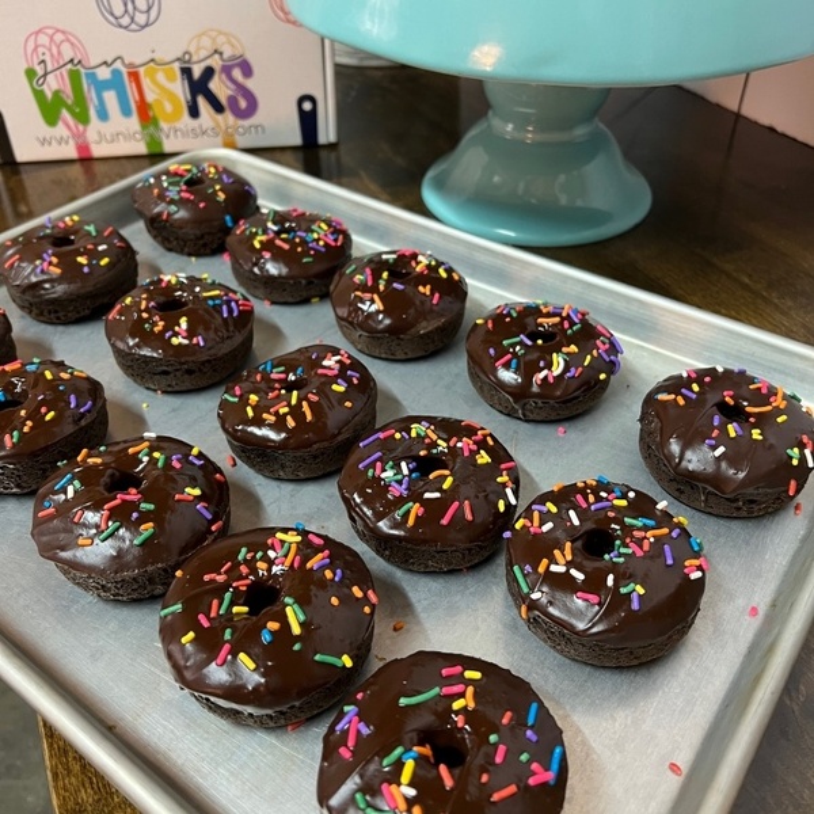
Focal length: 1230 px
distance from the cake stand base seen at 539,171 to the donut ring seen at 269,623 is roughly 12.2in
The donut ring seen at 269,623 appears at a camera distance of 18.4in.
The distance from the camera to point 516,414 is 22.8in.
Between point 544,562 and point 645,266, the one closer to the camera is point 544,562.
